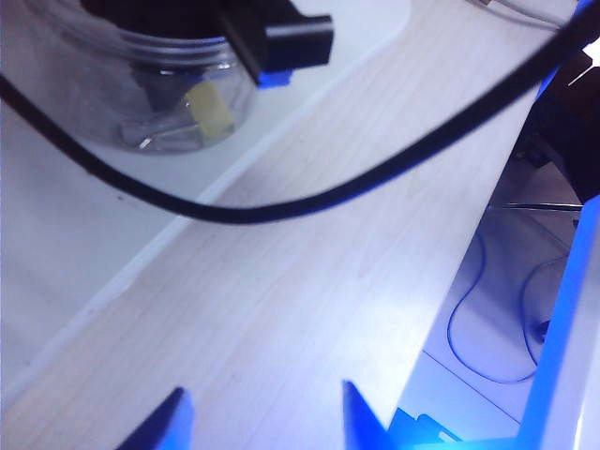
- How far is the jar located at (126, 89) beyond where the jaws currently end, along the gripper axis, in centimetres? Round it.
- 11 centimetres.
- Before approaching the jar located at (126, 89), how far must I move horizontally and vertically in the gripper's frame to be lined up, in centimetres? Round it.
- Left by 7 centimetres; up by 4 centimetres.
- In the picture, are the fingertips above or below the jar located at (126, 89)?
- Below.
